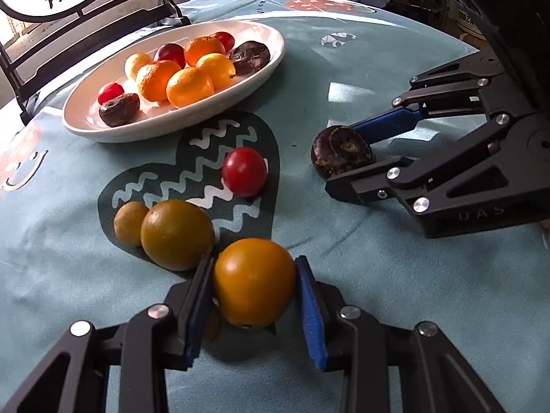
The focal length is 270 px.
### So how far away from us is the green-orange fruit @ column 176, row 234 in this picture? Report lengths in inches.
The depth is 4.9in.

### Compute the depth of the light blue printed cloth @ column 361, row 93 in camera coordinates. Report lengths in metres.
I'd estimate 0.210m.

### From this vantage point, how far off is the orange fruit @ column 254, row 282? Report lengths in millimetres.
100mm, roughly.

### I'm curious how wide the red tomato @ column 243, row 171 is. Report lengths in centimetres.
Roughly 2.7cm.

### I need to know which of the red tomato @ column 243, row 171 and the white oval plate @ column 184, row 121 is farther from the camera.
The white oval plate is further.

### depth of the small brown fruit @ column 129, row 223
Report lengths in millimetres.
Around 143mm.

